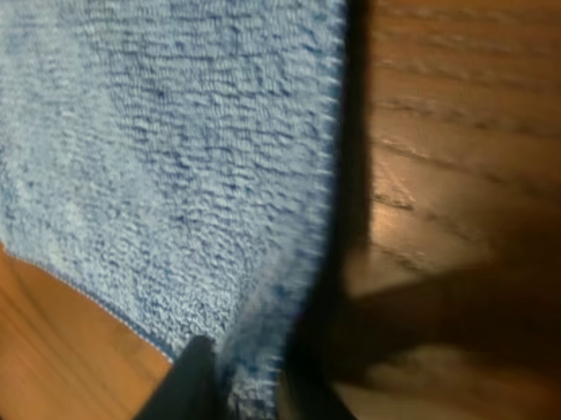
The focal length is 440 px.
### the depth at the surface at x=515, y=404 (centimetres)? Tell me briefly.
7cm.

### the depth at the surface at x=38, y=66 (centimetres)? Tell me briefly.
13cm.

### the depth at the surface at x=62, y=221 (centimetres)? Tell me briefly.
14cm.

### the depth at the surface at x=483, y=182 (centimetres)? Tell me briefly.
6cm.

### the depth at the surface at x=60, y=159 (centimetres)? Tell me briefly.
13cm.

### the depth at the surface at x=6, y=125 (centimetres)? Tell me briefly.
15cm.

### How far does the camera sit from the surface at x=294, y=66 (centimetres)? Answer in a sentence.
The surface at x=294, y=66 sits about 8cm away.

